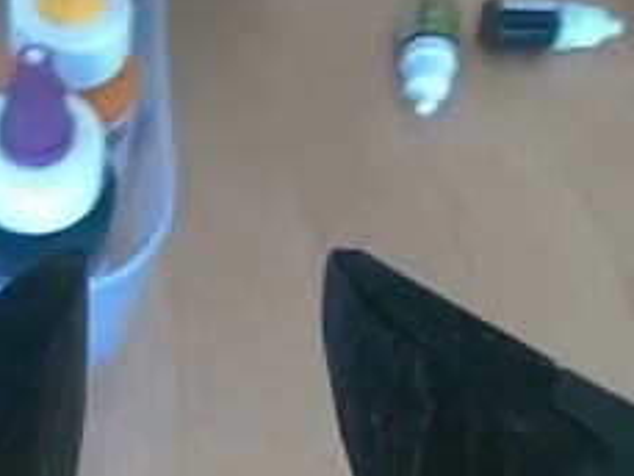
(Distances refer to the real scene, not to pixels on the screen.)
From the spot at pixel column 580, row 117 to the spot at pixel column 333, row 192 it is 97 millimetres.
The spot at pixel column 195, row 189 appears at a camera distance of 287 millimetres.
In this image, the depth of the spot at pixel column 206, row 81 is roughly 309 millimetres.
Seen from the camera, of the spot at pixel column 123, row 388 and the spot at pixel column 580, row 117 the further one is the spot at pixel column 580, row 117.
